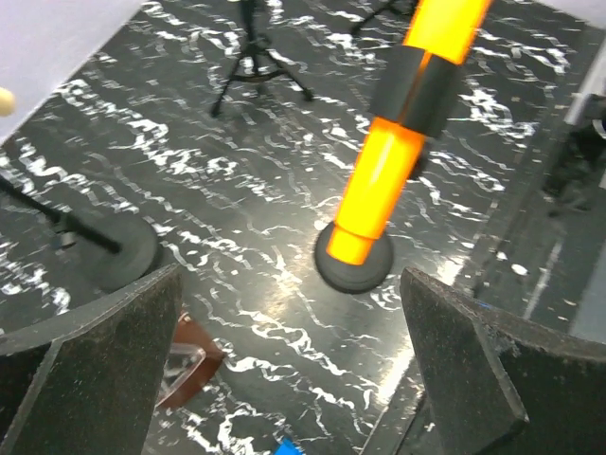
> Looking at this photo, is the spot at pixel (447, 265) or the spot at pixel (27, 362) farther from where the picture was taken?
spot at pixel (447, 265)
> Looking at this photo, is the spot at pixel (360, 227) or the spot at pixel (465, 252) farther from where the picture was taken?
spot at pixel (465, 252)
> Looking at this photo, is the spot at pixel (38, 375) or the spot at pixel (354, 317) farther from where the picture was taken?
spot at pixel (354, 317)
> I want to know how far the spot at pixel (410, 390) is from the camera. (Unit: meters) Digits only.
0.465
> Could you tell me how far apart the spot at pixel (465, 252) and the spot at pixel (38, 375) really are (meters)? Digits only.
0.531
